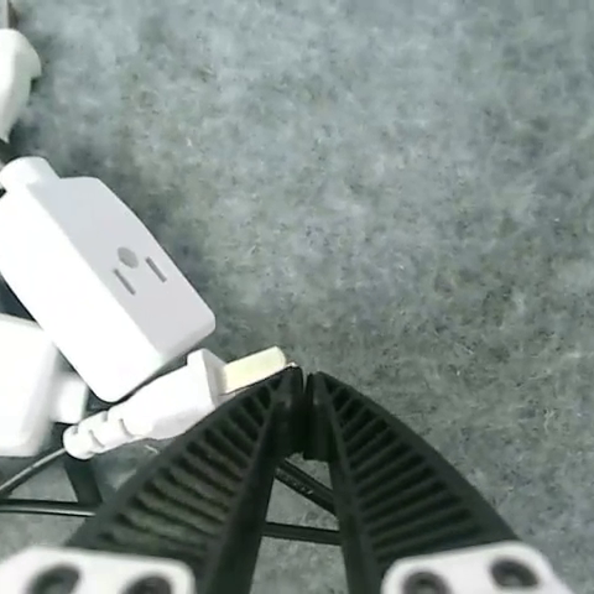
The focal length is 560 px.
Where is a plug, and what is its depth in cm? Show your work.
Pixel: (71, 250)
Edge pixels: (5, 166), (163, 366)
Size in pixels = sqrt((163 - 5)^2 + (366 - 166)^2) = 255 px
Real size ≈ 5.8 cm
Depth = focal length * real size / size in pixels = 560 * 5.8 / 255 = 12.7 cm
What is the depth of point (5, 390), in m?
0.121
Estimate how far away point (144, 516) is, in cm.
8.4
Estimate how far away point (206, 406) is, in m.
0.117
